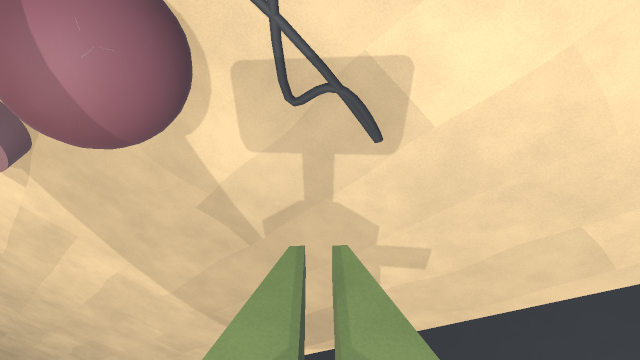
Depth of the spot at pixel <63, 205> from the viewer (millimeters)?

about 278 mm

What's the difference between how far the spot at pixel <619, 168> is and how far the spot at pixel <168, 98> is from the camera (millimeters)?

about 31 mm

Let me know the depth of the ball at pixel <94, 69>. (Unit: millimeters)

about 107 mm

Judge whether the spot at pixel <192, 250> lies more than 200 mm away from the camera.

yep

